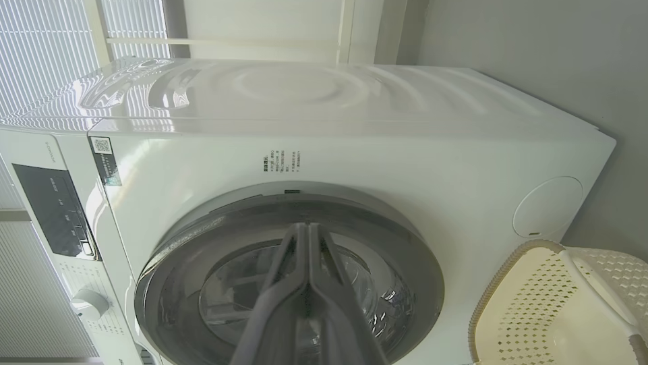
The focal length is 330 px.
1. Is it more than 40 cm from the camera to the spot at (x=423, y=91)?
yes
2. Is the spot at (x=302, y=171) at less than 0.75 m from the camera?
yes
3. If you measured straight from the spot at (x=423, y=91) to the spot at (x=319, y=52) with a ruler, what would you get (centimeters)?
approx. 66.4 cm
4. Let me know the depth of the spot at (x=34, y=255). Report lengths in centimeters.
approx. 138.9 cm
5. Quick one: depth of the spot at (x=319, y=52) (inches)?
approx. 44.8 in
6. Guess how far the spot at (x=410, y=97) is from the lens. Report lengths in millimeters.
approx. 542 mm
